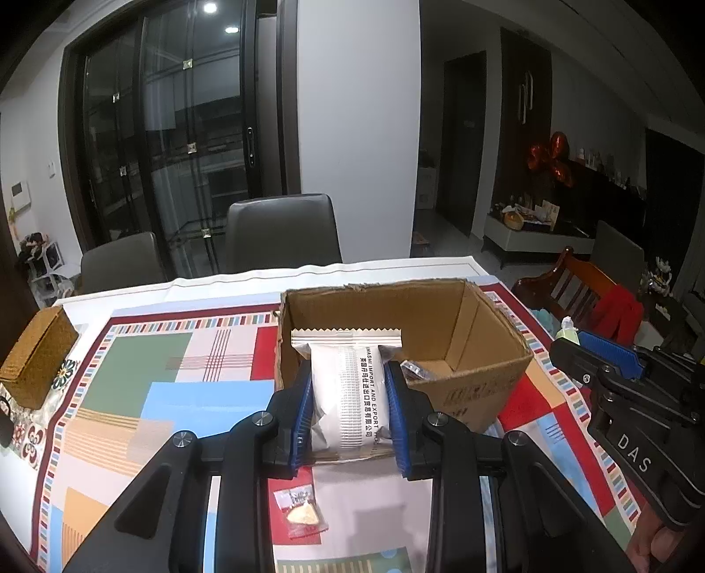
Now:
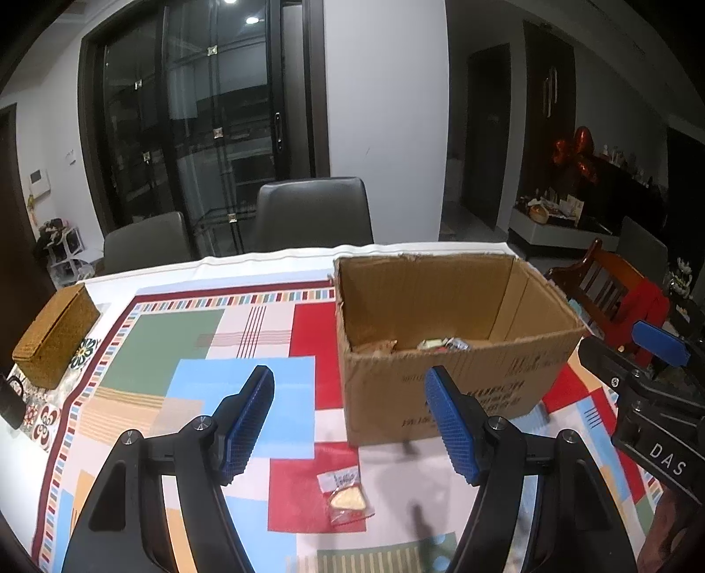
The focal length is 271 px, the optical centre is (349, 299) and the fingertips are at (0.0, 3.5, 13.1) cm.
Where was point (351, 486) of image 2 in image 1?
[305, 502]
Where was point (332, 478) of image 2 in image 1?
[287, 495]
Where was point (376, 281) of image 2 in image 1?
[324, 312]
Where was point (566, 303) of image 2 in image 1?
[519, 326]
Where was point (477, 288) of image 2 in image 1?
[429, 314]
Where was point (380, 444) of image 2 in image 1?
[332, 464]
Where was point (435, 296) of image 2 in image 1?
[385, 323]
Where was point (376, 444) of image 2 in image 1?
[329, 464]
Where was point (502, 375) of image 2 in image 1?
[442, 407]
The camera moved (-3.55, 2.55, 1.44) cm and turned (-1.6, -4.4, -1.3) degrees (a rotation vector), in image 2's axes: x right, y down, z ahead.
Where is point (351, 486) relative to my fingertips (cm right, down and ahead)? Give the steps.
In image 1: (305, 502)
Lens distortion: too large to triangulate
Depth ~ 22.2 cm
Right of the camera ~ 0.2 cm
Down from the camera ~ 18.4 cm
Offset = (right, down, depth) - fingertips = (0.2, 18.4, 22.2) - (0.0, 3.5, 13.1) = (0.2, 14.9, 9.1) cm
Would closing now pinch that exact spot? no
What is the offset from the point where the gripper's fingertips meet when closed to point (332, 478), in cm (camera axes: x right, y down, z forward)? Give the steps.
In image 1: (287, 495)
Lens distortion: too large to triangulate
Depth ~ 22.8 cm
Right of the camera ~ -1.7 cm
Down from the camera ~ 17.8 cm
Offset = (right, down, depth) - fingertips = (-1.7, 17.8, 22.8) - (0.0, 3.5, 13.1) = (-1.7, 14.3, 9.7) cm
Would closing now pinch that exact spot? no
